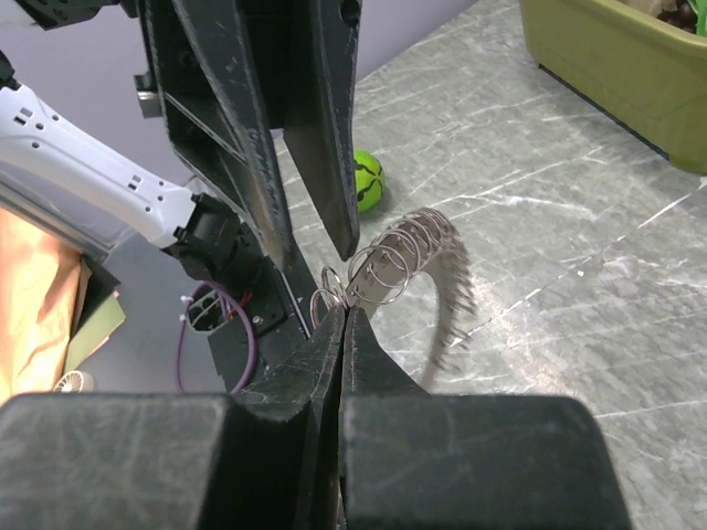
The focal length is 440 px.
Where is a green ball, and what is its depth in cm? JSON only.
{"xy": [369, 170], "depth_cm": 54.6}
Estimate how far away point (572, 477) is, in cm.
3.0
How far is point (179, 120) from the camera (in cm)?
16.8
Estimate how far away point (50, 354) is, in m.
0.674
